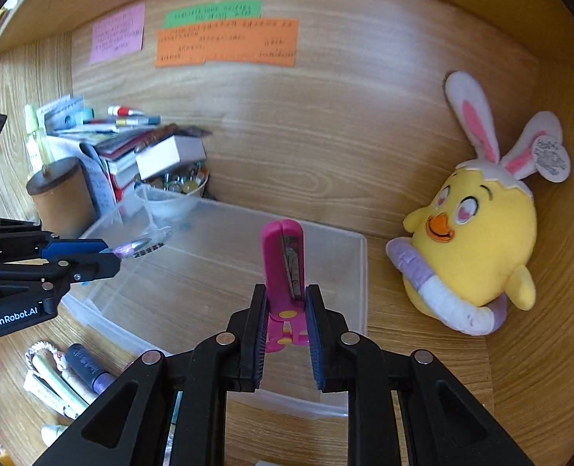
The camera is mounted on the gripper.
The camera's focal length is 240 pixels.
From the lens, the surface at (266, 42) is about 0.221 metres away.
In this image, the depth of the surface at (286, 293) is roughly 0.105 metres.
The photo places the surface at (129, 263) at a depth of 0.248 metres.
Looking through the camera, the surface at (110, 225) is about 0.205 metres away.
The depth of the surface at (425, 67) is 0.194 metres.
